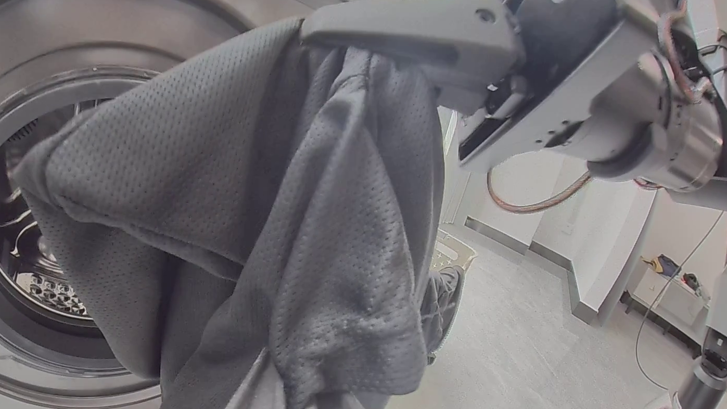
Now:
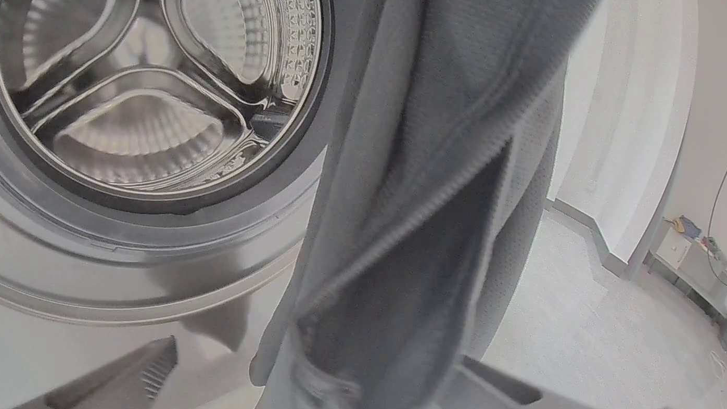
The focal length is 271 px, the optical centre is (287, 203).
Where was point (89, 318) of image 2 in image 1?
[71, 404]
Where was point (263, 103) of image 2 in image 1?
hidden
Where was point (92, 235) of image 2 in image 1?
[70, 365]
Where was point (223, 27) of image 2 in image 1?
hidden
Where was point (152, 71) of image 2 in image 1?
hidden
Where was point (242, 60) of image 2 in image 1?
hidden
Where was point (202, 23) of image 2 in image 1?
hidden
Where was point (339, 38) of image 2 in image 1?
hidden
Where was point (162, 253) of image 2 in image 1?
[114, 370]
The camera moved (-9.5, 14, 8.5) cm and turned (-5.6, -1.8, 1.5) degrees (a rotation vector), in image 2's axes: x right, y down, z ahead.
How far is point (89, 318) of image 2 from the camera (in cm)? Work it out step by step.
Match in image 1: (71, 404)
Lens distortion: too large to triangulate
Depth ≈ 17.2 cm
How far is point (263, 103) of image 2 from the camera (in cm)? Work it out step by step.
Match in image 1: hidden, so can't triangulate
Depth ≈ 51.8 cm
